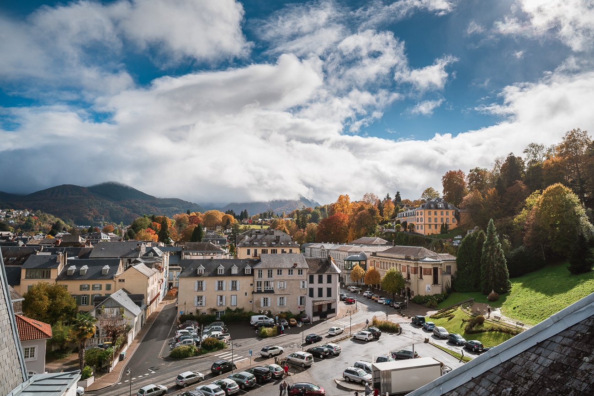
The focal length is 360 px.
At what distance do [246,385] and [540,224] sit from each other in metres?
52.8

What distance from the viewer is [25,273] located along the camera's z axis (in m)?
52.6

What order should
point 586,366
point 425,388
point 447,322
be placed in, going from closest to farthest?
point 586,366 < point 425,388 < point 447,322

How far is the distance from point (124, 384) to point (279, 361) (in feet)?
43.3

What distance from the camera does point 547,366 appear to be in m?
6.37

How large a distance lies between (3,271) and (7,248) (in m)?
75.0

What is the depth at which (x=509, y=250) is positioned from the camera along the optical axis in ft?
202

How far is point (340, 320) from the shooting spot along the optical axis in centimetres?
5041

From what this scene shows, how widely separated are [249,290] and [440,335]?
25751 mm

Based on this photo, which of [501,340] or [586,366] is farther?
[501,340]

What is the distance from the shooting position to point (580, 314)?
6.64 metres

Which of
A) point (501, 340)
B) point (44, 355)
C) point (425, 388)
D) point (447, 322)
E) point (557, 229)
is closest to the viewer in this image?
point (425, 388)

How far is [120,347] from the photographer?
37.5 meters

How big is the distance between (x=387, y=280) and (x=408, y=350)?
28.6 meters

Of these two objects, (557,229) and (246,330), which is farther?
(557,229)

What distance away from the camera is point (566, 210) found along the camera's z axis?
53.9 metres

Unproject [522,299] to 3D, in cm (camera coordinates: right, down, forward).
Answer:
(2904, 1306, 4681)

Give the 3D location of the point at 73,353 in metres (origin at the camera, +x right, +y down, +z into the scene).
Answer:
(-23.57, 16.42, 38.31)

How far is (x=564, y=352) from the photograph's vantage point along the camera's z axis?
20.7 feet

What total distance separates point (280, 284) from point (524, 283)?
116ft

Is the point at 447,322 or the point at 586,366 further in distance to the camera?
the point at 447,322

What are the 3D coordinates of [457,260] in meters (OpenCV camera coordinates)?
(27.83, 10.77, 63.00)

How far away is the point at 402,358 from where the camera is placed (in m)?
32.7
